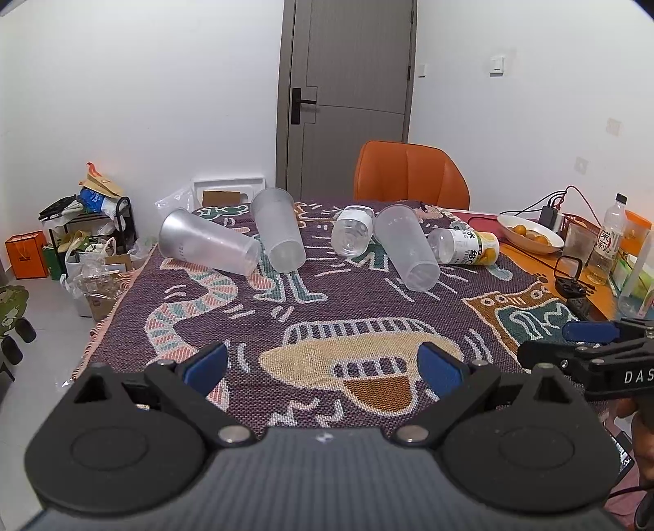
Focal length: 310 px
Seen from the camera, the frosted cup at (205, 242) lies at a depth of 42.0 centimetres.
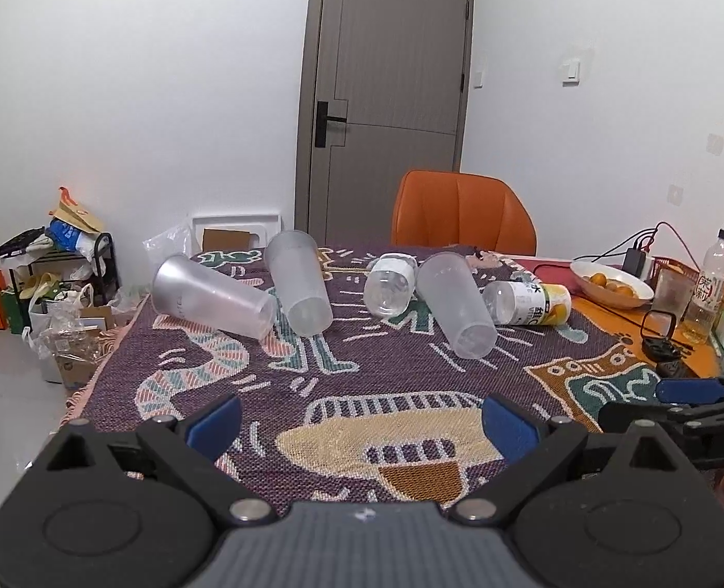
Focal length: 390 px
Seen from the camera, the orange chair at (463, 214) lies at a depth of 111.9 centimetres.
